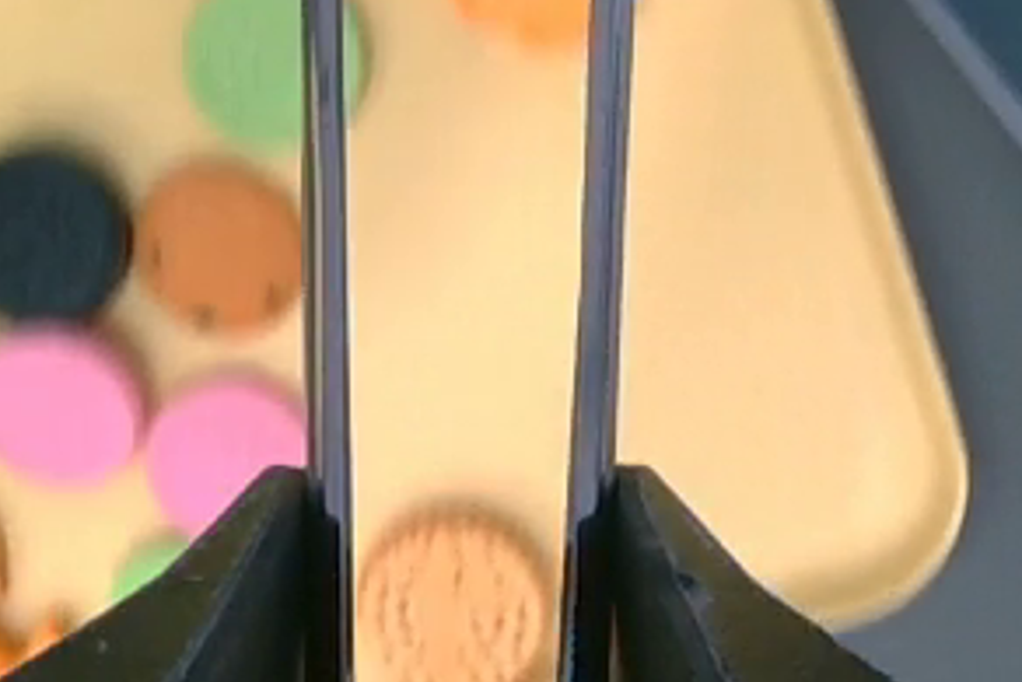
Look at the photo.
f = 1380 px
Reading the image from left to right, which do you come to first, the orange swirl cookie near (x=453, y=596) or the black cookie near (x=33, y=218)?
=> The black cookie.
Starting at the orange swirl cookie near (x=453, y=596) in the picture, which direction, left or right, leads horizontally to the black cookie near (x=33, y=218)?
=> Left.
